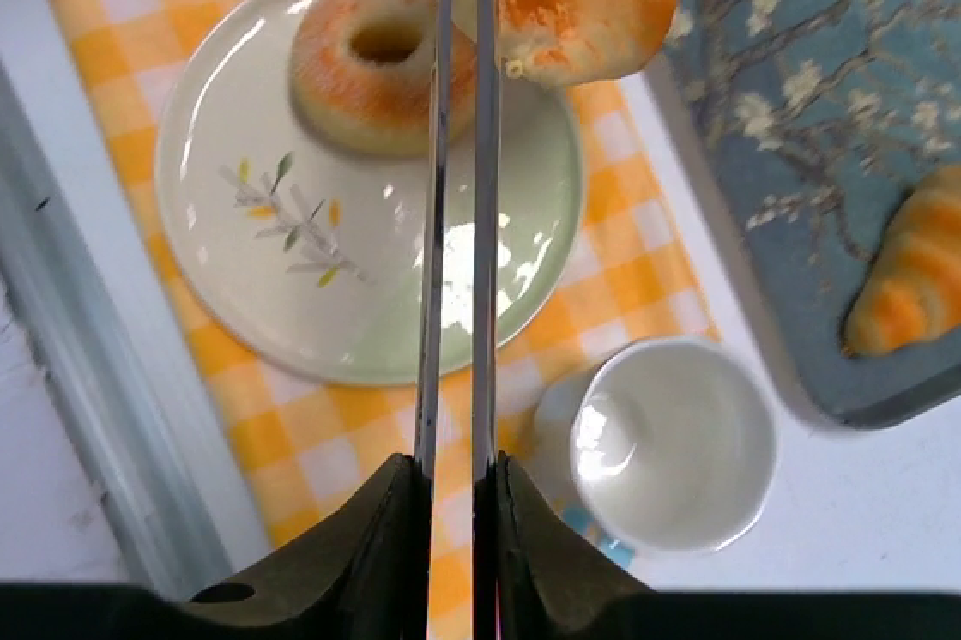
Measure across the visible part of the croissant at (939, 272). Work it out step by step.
Actual span ≈ 9.0 cm
Endpoints: (939, 169), (939, 335)
Span in the image = 335 - 169 = 166 px
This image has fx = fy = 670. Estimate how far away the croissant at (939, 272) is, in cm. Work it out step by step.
Depth = focal length × actual span / span in the image = 670 × 9.0 / 166 = 36.3 cm
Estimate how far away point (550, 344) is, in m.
0.352
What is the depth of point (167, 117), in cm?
32.5
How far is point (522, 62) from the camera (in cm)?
23.9
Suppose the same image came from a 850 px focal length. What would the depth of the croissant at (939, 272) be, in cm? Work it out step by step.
Depth = focal length × actual span / span in the image = 850 × 9.0 / 166 = 46.1 cm
